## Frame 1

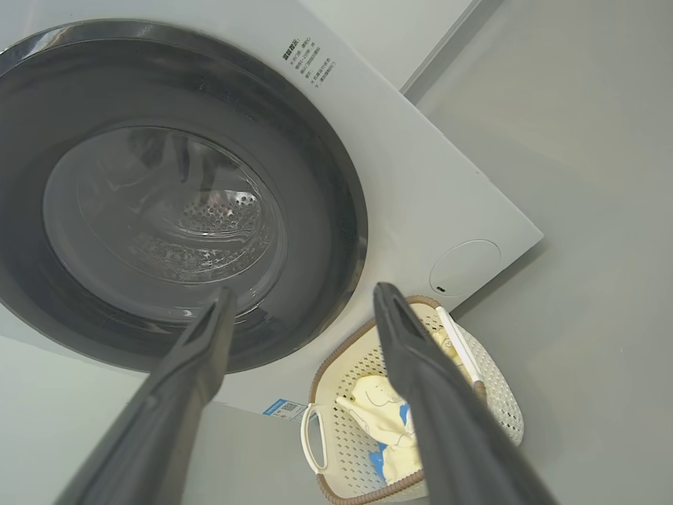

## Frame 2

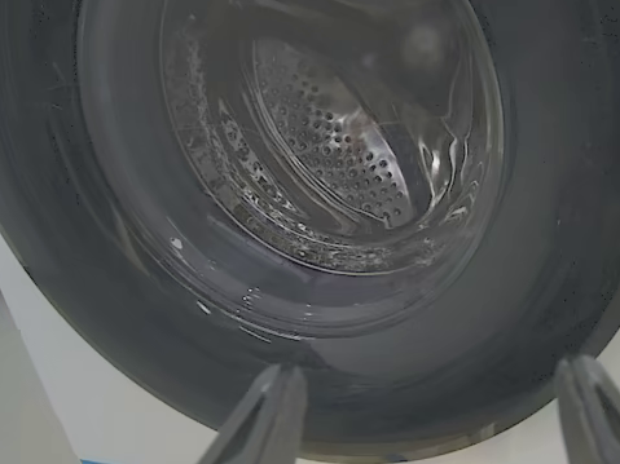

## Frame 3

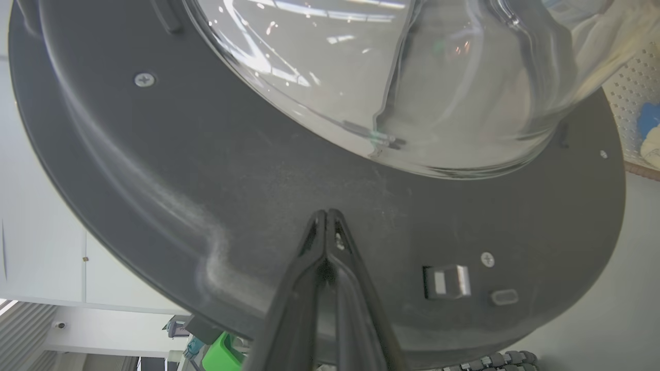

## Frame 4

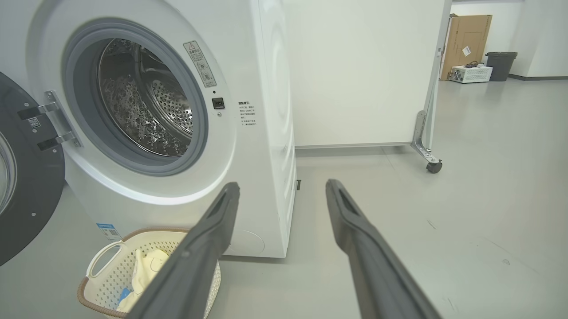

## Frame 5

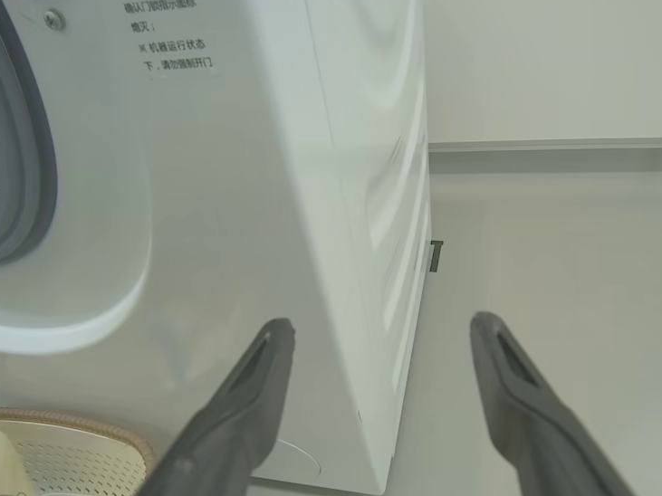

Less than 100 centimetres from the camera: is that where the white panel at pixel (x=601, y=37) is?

Yes.

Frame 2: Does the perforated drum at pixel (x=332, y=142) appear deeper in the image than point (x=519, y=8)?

Yes.

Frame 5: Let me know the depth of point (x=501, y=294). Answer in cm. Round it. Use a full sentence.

The depth of point (x=501, y=294) is 62 centimetres.

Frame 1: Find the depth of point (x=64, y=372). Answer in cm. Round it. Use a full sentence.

The camera sees point (x=64, y=372) at a depth of 96 centimetres.

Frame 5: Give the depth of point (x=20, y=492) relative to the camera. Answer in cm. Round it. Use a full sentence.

The camera sees point (x=20, y=492) at a depth of 44 centimetres.

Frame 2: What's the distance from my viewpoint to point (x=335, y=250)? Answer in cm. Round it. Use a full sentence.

Point (x=335, y=250) is at a depth of 50 centimetres.

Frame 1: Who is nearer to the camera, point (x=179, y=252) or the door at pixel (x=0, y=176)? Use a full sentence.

Comparing how far point (x=179, y=252) and the door at pixel (x=0, y=176) are from the camera, the nearer is the door at pixel (x=0, y=176).

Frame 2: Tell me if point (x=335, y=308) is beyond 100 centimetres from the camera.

No.

